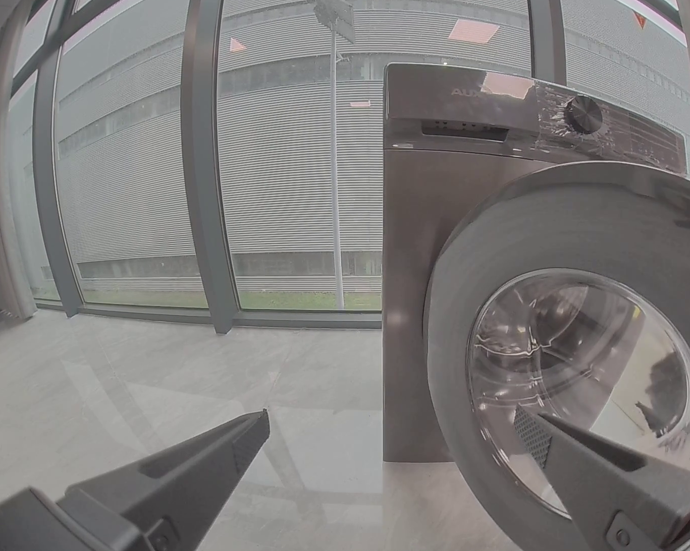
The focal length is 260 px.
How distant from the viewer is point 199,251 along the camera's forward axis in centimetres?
110.3

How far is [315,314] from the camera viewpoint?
1.271 m

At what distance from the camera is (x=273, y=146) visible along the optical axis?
105.1 cm

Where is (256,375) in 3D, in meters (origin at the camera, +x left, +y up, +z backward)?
(0.342, -0.372, -0.944)

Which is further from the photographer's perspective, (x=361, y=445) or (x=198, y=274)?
(x=198, y=274)

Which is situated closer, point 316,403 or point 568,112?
point 568,112

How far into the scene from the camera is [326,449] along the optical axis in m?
0.634

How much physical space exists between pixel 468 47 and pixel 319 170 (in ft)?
2.668

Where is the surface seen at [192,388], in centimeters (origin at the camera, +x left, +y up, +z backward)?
(57.7, -41.0, -87.0)

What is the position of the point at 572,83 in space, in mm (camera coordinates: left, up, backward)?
(-952, 866, -721)

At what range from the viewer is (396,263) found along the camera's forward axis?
38.2 cm

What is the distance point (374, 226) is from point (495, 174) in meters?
0.808

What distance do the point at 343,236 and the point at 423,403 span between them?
0.811 m

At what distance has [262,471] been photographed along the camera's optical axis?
57.4 cm

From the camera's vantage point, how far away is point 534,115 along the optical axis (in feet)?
0.868

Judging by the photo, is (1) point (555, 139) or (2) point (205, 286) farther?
(2) point (205, 286)

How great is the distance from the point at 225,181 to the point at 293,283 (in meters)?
0.565

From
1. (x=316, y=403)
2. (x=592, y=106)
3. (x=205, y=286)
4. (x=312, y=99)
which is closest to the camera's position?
(x=592, y=106)

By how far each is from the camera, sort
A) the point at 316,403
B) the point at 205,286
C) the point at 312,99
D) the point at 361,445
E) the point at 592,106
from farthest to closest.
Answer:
1. the point at 205,286
2. the point at 312,99
3. the point at 316,403
4. the point at 361,445
5. the point at 592,106

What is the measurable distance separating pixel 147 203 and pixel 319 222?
3.125ft

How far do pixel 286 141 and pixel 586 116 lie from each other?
104.3 centimetres

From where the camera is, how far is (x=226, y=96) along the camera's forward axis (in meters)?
0.998

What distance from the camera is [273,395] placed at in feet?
2.764
